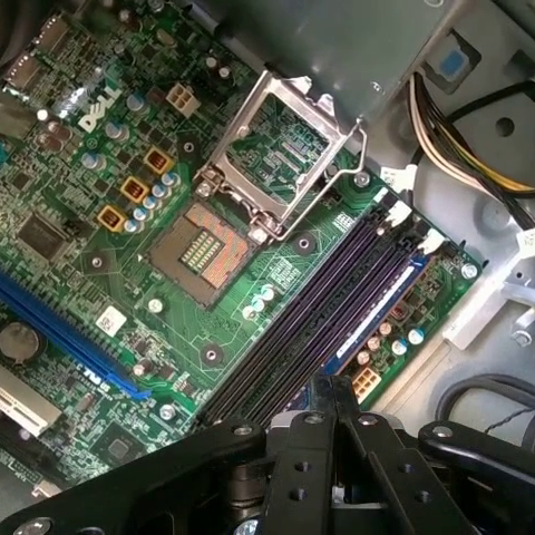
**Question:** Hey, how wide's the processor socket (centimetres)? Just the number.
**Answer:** 4.0

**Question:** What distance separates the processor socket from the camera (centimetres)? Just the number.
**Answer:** 22.2

